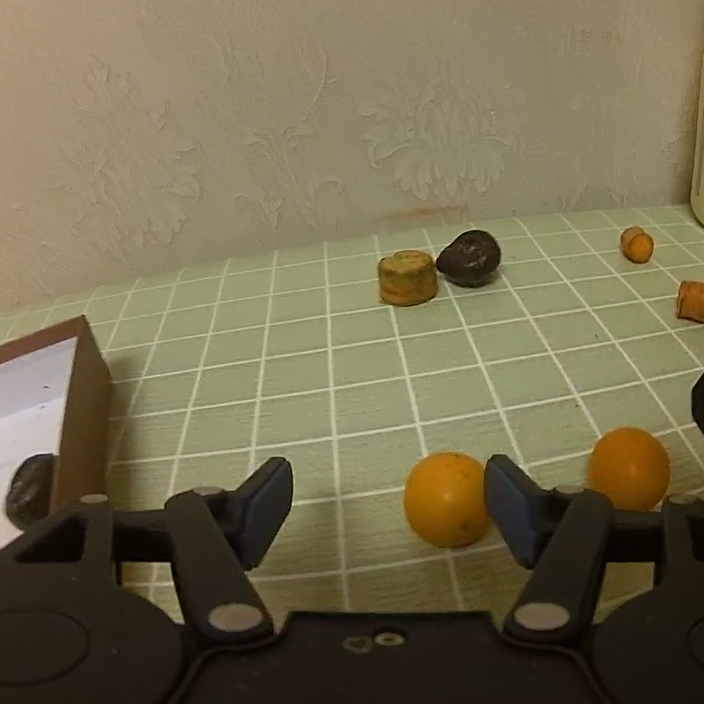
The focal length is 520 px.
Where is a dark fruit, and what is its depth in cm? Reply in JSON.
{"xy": [471, 260], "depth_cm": 31.3}
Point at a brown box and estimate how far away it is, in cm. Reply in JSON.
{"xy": [36, 393], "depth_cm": 25.8}
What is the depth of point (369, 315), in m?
0.308
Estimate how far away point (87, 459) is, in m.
0.196
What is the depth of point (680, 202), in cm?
43.9
